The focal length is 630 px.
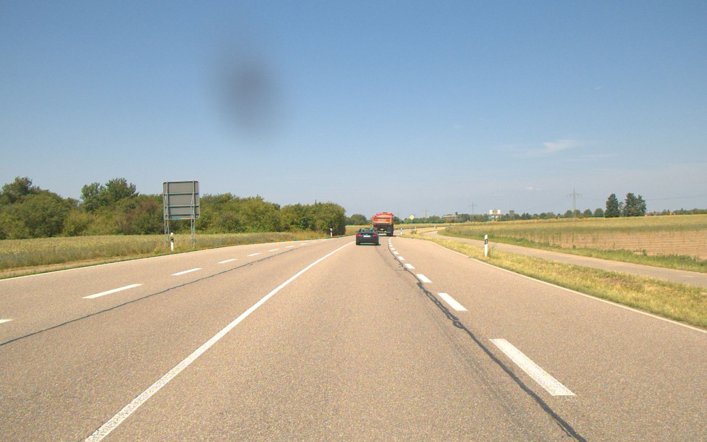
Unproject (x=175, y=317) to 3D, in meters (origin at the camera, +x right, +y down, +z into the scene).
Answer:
(-2.91, 1.51, 10.38)

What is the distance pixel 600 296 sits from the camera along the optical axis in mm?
14585

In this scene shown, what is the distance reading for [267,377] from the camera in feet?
20.5

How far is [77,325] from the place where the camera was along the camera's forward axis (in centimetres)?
956

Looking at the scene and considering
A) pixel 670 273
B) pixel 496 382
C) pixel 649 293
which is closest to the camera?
pixel 496 382

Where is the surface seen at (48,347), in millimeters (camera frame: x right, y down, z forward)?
(-3773, 1490, 7860)

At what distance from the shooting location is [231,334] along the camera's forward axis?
8.89m

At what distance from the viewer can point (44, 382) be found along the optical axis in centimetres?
618

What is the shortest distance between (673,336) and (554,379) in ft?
12.4

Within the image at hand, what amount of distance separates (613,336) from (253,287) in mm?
8913

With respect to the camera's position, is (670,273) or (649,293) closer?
(649,293)

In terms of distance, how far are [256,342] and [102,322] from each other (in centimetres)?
315

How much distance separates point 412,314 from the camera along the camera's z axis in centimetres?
1104

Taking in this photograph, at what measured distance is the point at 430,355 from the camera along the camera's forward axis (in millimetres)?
7592

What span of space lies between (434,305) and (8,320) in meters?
7.45

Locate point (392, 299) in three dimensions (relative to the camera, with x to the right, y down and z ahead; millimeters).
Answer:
(805, 1574, 13147)

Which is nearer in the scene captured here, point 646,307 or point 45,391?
point 45,391

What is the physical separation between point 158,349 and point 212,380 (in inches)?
80.6

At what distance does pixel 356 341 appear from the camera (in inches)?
331

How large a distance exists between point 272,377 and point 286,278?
12.0m

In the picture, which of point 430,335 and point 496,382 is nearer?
point 496,382

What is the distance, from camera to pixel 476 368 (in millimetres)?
6891

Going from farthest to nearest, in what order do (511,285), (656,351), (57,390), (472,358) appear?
1. (511,285)
2. (656,351)
3. (472,358)
4. (57,390)
